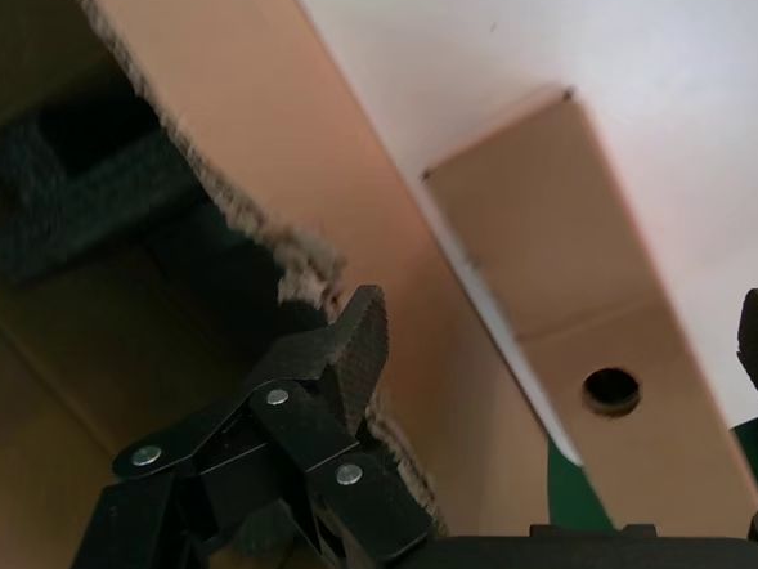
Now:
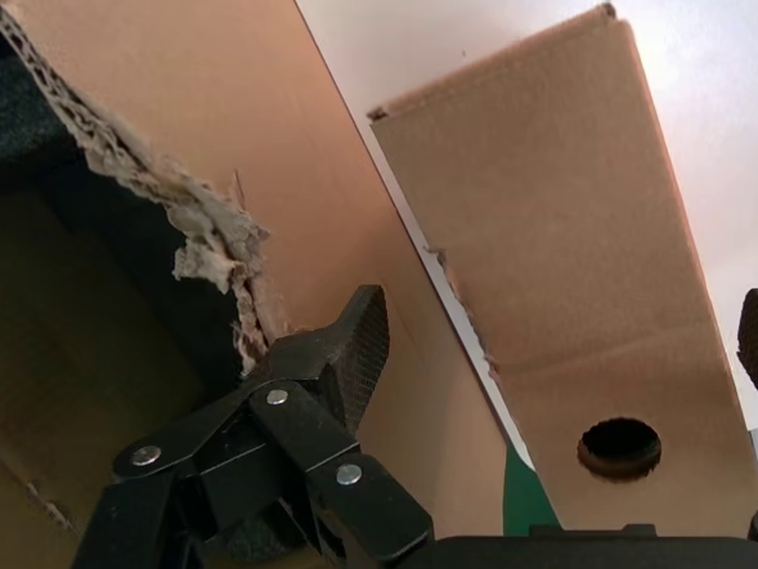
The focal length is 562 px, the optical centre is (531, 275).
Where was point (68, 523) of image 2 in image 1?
hidden
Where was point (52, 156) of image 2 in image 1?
[159, 218]
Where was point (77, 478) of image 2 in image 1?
hidden
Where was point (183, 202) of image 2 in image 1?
[285, 244]
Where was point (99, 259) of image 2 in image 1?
[190, 301]
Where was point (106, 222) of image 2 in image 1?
[195, 269]
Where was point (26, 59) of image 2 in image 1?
[191, 159]
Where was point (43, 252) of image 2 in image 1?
[148, 299]
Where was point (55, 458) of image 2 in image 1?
hidden
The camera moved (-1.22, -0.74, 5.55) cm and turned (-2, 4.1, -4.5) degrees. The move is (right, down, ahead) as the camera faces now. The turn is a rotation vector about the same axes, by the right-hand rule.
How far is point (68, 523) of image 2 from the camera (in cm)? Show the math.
Match in image 1: hidden, so can't triangulate
Depth: about 39.5 cm
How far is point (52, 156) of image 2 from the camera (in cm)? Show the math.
Match in image 1: (159, 218)
Lens distortion: small
Without the rotation = (159, 218) rotated by (2, -4.1, 4.5) degrees = (103, 162)
Parallax in x = 103 - 52 = 51 px
Pixels from centre = 103 - 531 = -428 px
Depth = (focal length * move right - pixels from centre * move ahead) / parallax = (562 * (-1.22) - (-428) * 5.55) / 51 = (-685.64 - (-2375.4)) / 51 = 1689.76 / 51 = 33.1 cm
